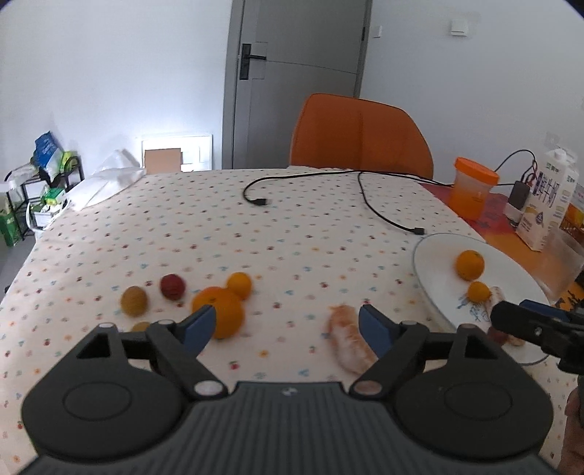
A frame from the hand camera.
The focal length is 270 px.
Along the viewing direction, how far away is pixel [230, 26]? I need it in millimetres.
1167 millimetres
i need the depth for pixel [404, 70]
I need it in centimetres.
113 centimetres
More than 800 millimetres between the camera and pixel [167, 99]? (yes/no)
Yes
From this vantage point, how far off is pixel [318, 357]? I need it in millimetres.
201 millimetres
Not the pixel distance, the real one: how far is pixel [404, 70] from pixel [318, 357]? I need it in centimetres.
150 centimetres
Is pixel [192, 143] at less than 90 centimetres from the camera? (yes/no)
No
